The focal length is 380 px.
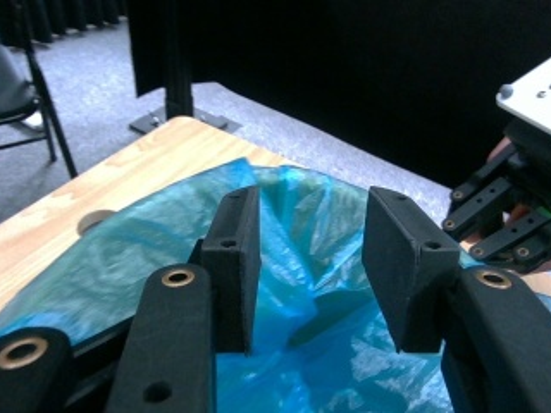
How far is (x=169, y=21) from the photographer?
50.95 inches

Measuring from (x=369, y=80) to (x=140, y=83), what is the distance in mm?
871

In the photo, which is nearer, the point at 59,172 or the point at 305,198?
the point at 305,198

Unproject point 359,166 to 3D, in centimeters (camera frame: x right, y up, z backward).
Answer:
(34.8, 16.8, -155.6)

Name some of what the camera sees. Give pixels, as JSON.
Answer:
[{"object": "bag", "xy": [174, 258]}]

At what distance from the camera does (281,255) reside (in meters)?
0.175

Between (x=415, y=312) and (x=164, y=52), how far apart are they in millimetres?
1505

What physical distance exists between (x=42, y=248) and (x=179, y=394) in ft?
1.371

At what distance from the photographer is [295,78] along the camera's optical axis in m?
1.412

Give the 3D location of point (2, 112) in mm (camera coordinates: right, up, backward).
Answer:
(-635, 218, -869)

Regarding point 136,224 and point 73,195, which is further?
point 73,195

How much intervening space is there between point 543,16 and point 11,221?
1.175 m

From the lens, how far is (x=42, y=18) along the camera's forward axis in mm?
1939

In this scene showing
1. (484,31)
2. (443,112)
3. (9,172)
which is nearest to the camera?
(484,31)

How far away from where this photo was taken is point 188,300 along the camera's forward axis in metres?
0.066

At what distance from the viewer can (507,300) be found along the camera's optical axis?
0.063 meters

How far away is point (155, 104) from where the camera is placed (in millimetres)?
1758

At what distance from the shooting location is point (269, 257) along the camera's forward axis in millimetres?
173
